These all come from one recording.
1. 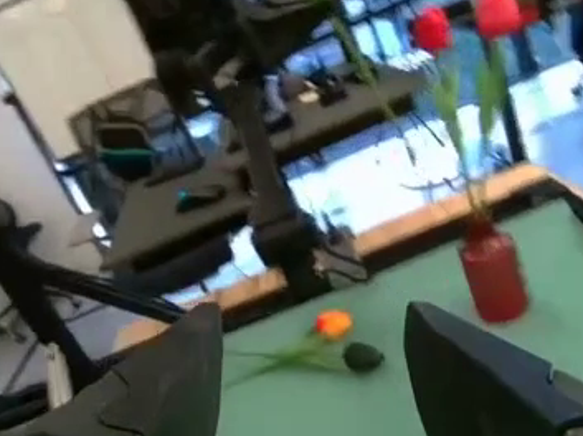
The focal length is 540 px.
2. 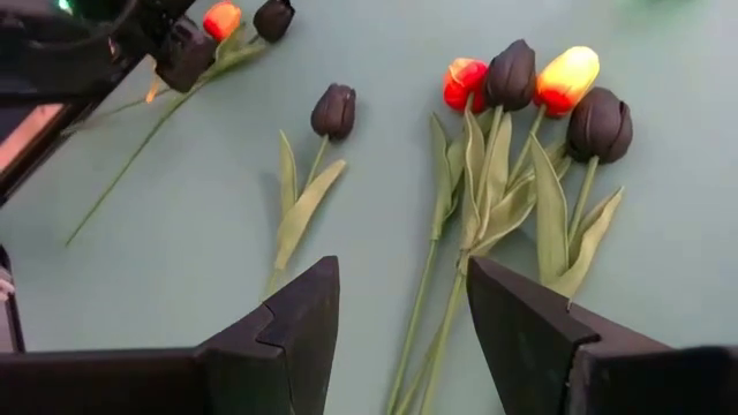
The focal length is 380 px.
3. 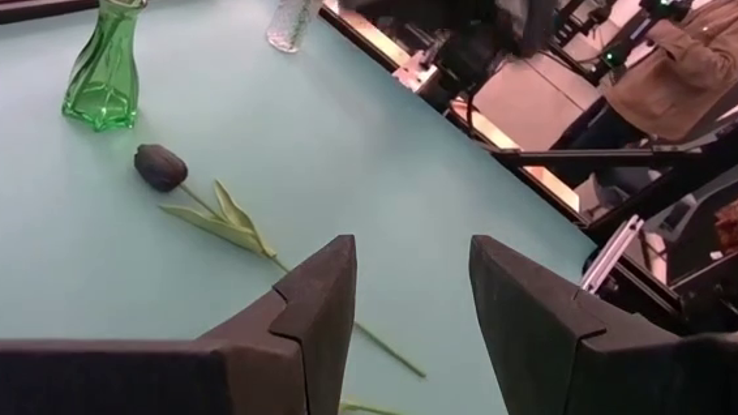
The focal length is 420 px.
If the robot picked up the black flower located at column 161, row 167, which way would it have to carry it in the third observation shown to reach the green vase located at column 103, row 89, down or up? Up.
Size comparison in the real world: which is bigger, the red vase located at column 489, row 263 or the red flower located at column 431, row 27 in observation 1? The red vase.
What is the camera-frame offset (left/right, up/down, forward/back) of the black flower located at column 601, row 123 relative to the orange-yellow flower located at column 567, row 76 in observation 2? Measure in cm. Right by 1.0 cm, down by 3.3 cm, back by 1.8 cm.
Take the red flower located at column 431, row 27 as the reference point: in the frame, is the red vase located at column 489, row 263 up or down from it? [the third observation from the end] Down.
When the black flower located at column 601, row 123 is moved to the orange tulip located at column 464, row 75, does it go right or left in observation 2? Left.
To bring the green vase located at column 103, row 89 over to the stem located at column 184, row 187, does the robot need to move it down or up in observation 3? Down.
